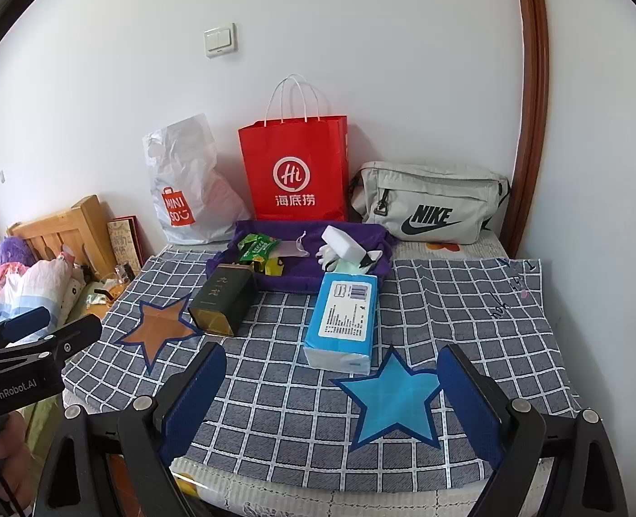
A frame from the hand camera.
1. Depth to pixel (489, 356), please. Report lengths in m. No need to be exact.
0.36 meters
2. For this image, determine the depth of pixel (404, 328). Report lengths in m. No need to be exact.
0.43 meters
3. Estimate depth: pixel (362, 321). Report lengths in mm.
379 millimeters
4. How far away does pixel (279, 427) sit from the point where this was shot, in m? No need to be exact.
0.31 meters
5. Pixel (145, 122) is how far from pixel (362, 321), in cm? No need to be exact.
85 centimeters
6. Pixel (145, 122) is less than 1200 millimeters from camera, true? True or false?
true
